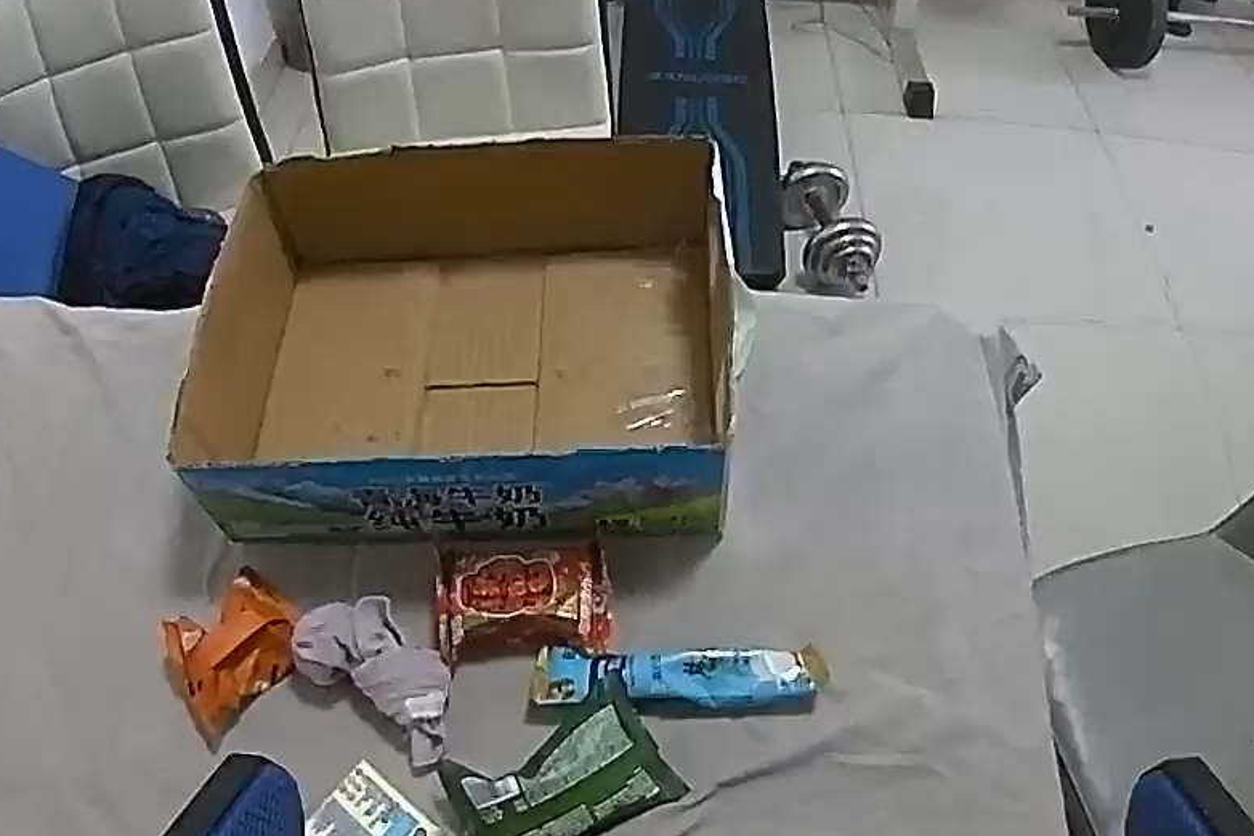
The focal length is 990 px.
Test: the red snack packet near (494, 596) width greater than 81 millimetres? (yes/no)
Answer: no
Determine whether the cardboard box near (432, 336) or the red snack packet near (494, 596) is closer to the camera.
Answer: Of the cardboard box near (432, 336) and the red snack packet near (494, 596), the lower depth value goes to the red snack packet.
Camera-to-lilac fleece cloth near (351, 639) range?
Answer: Seen from the camera, the lilac fleece cloth near (351, 639) lies at a depth of 521 millimetres.
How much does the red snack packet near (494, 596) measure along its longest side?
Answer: Measured end to end, the red snack packet near (494, 596) is approximately 102 millimetres.
